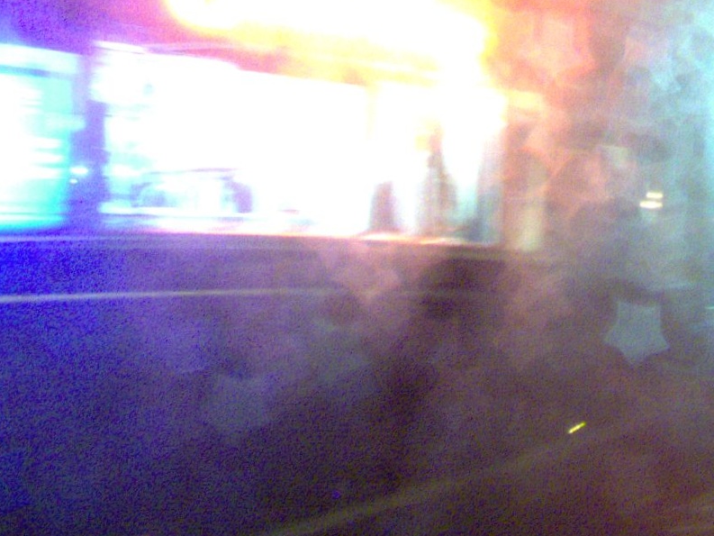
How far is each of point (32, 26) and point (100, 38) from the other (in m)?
0.42

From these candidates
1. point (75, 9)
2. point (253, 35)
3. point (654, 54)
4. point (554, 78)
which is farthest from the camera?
point (654, 54)

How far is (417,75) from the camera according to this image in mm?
8308

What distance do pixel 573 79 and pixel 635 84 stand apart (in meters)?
0.92

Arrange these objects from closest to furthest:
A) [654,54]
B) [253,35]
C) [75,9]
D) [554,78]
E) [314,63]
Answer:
[75,9]
[253,35]
[314,63]
[554,78]
[654,54]

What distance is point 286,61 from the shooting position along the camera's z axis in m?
7.72

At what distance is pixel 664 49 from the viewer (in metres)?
9.30

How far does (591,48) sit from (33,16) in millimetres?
5124

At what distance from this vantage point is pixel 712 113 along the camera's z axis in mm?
9687

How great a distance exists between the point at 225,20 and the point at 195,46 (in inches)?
22.5

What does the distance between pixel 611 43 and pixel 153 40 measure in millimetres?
4678

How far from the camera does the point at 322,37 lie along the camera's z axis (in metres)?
7.28

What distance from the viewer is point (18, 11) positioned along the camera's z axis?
6.32 m

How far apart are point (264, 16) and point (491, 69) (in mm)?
2240

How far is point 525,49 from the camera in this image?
835 cm

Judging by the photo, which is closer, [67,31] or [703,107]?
[67,31]

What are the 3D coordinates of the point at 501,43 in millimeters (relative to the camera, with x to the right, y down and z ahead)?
(1354, -2018, 8207)

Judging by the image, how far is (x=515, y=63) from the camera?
327 inches

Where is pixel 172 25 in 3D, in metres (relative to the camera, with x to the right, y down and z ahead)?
(-1.27, -1.66, 6.67)

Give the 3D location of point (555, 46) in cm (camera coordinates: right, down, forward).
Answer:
(193, -209, 850)

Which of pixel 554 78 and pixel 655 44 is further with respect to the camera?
pixel 655 44

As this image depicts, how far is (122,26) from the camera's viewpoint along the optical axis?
6.78m

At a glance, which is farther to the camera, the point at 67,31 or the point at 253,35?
the point at 253,35
